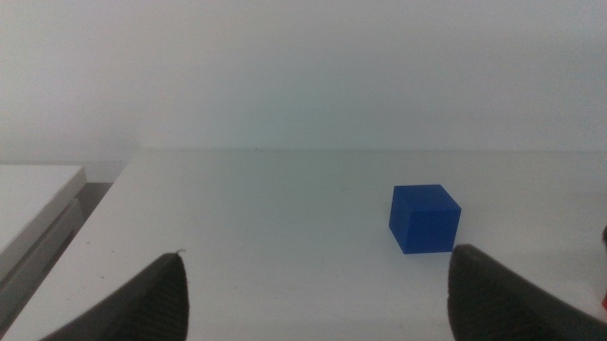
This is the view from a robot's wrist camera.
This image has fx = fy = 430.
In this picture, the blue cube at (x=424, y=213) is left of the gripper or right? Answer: The answer is right.
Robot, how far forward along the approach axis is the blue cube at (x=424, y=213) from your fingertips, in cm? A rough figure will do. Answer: Roughly 27 centimetres.
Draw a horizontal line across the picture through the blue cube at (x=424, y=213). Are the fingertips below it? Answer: Yes.
